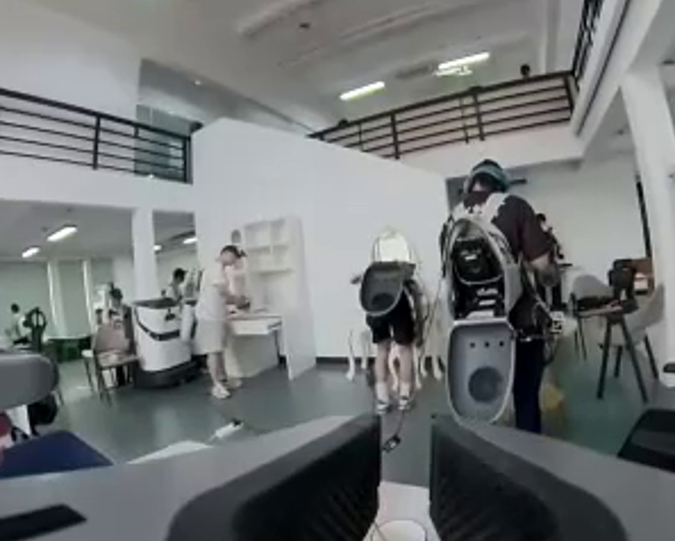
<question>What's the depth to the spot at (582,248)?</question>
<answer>15.6 feet</answer>
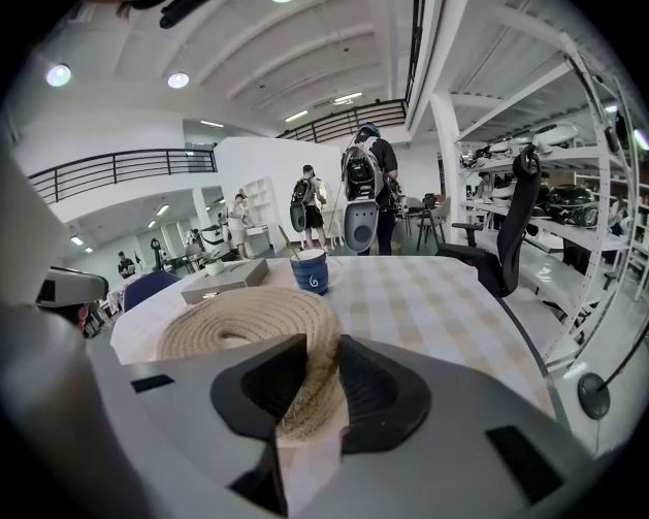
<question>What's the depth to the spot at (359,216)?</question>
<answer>4.5 feet</answer>
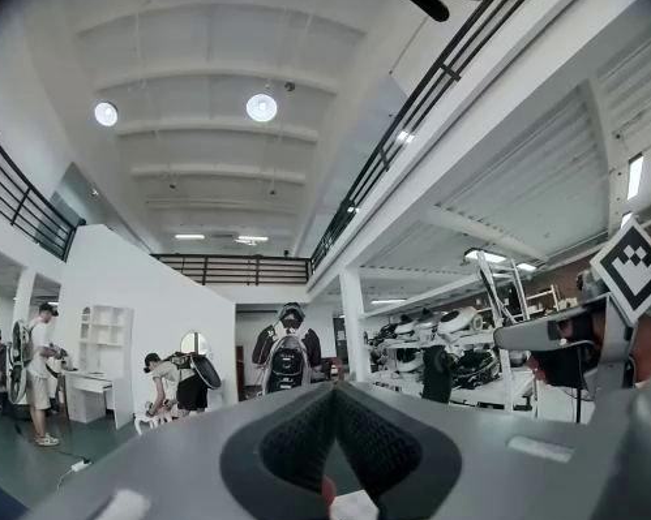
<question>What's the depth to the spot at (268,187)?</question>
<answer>20.8 feet</answer>
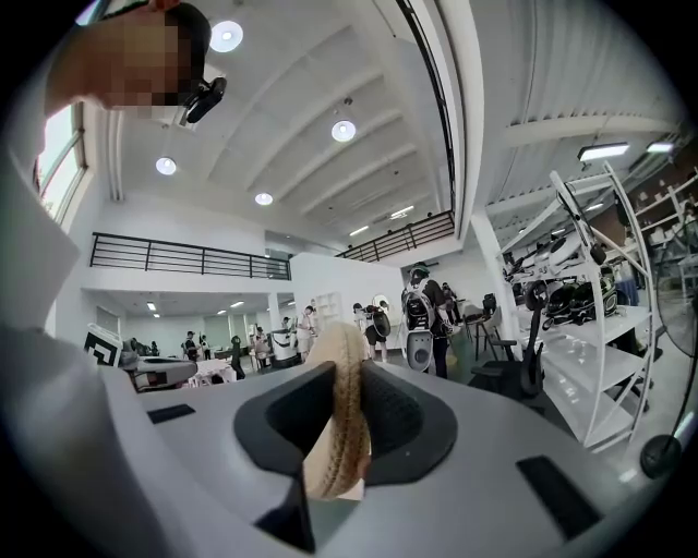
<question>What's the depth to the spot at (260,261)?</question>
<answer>17.4 feet</answer>
